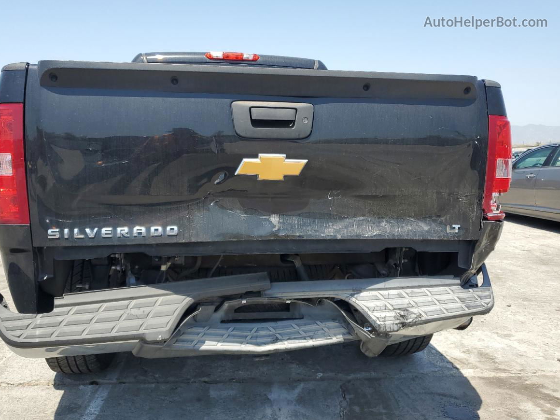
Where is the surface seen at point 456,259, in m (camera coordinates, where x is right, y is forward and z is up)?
(1.08, 2.74, -0.31)

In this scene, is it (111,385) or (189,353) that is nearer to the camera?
(189,353)

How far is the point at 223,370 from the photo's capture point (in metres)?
3.32

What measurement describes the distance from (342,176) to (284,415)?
1533 mm

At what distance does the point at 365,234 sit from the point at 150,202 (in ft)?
3.85

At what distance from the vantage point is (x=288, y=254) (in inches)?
110

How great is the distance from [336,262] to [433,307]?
71 cm

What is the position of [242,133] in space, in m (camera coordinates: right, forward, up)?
(-0.19, 2.25, 0.38)

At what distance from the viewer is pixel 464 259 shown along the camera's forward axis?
8.68 feet

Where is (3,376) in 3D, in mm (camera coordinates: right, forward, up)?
(-2002, 3167, -1205)

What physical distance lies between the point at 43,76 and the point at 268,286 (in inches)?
60.4

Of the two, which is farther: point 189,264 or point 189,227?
point 189,264

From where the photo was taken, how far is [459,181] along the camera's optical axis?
8.24ft

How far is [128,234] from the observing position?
7.32 ft

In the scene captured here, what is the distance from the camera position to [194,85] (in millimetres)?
2229

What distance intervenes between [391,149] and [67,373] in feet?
8.67

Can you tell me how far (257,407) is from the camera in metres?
2.84

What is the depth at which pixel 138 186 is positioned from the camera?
220cm

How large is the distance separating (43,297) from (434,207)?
2.18m

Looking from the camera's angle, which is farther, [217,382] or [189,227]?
[217,382]

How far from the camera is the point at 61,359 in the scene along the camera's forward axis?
114 inches
